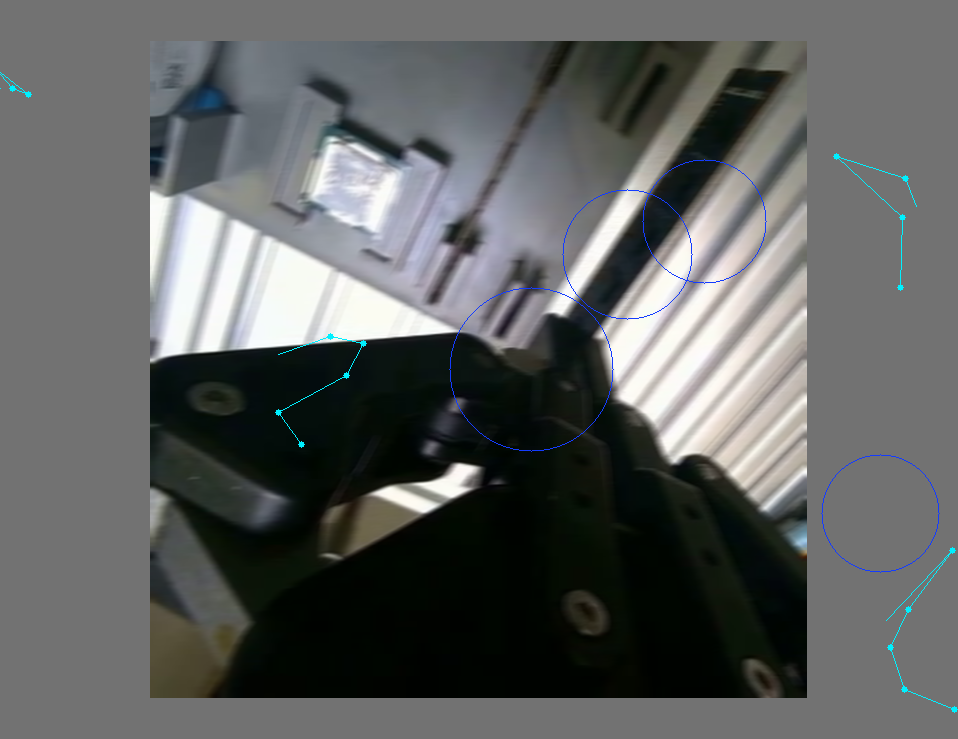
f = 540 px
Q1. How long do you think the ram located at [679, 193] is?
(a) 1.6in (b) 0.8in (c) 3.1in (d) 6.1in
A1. (c) 3.1in

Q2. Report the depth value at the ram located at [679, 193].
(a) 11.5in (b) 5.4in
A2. (b) 5.4in

